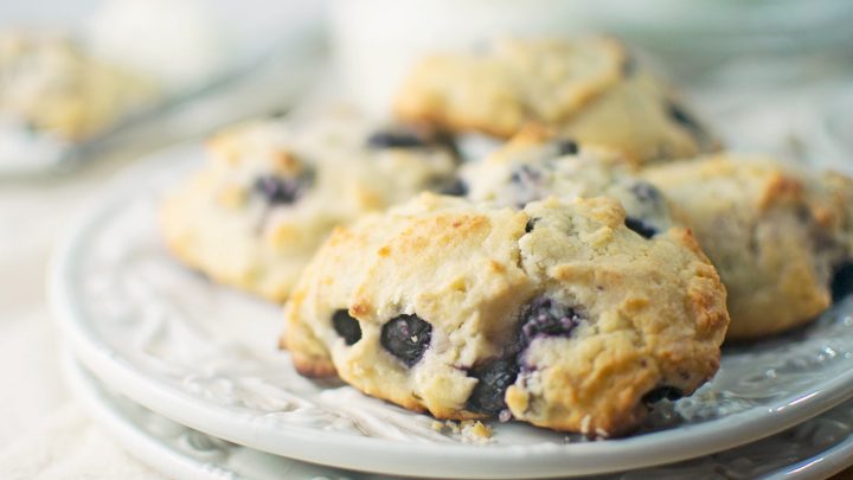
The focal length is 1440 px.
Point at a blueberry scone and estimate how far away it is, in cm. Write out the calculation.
Location: (510, 311)
Opposite edges: (289, 304), (726, 321)
Apparent size = √((726 − 289)² + (321 − 304)²) = 437 px
Actual size ≈ 7.7 cm
Depth = focal length × actual size / apparent size = 1440 × 7.7 / 437 = 25.4 cm
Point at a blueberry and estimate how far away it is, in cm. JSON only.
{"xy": [546, 320], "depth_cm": 24.9}
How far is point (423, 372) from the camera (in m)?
0.256
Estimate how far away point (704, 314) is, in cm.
25.0
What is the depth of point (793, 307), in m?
0.286
